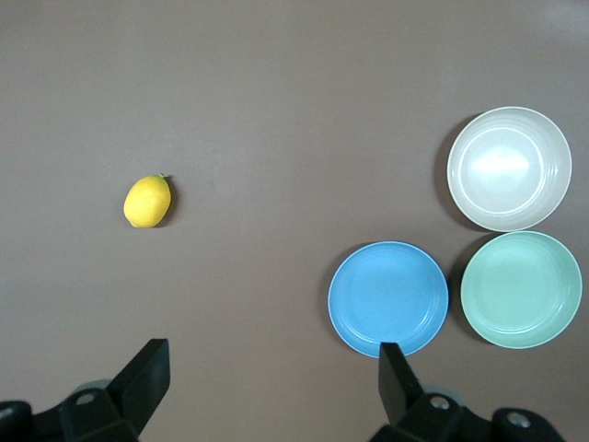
The lemon has a width of 6.9 cm.
The z-distance from the camera to the lemon is 54.7 cm.
